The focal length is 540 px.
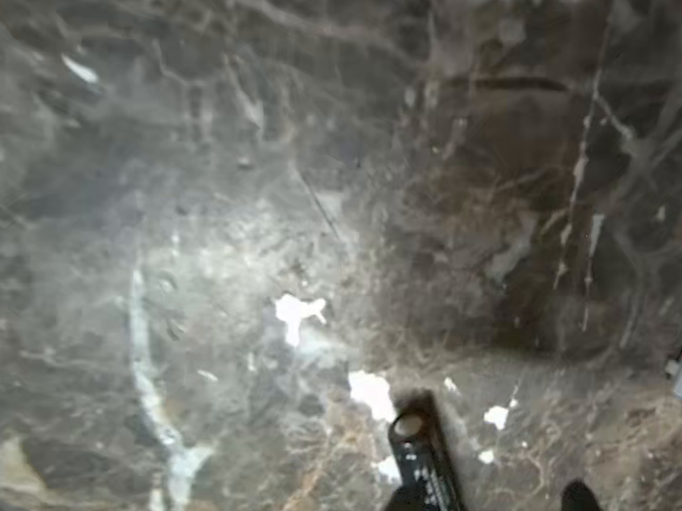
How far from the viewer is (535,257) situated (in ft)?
0.349

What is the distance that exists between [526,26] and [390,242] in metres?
0.048

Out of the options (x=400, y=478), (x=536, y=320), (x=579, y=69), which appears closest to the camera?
(x=579, y=69)

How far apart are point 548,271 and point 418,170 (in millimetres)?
34

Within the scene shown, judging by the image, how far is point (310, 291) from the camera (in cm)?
12.1

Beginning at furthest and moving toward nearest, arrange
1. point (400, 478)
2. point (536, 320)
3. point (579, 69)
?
point (400, 478) > point (536, 320) > point (579, 69)

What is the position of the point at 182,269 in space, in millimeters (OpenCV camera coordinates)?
(-31, 2, 126)

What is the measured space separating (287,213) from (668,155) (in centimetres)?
7.7

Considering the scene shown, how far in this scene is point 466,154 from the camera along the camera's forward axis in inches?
4.00

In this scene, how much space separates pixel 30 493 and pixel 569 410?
0.425 ft

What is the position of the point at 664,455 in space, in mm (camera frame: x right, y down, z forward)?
(75, 45, 117)

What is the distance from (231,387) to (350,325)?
0.031m

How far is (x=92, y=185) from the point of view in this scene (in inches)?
4.82

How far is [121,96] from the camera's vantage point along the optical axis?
11.4 centimetres

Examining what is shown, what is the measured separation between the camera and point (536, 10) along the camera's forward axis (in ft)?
0.291

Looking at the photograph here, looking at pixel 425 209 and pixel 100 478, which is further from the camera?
pixel 100 478

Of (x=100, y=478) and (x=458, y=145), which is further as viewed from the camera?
(x=100, y=478)

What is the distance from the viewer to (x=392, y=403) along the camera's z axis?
127 mm

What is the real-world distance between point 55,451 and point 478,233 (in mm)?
110

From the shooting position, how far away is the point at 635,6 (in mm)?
84

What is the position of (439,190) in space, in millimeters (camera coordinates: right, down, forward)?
(20, -12, 106)

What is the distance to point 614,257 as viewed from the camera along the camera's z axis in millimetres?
102

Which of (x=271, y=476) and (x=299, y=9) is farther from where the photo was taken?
(x=271, y=476)
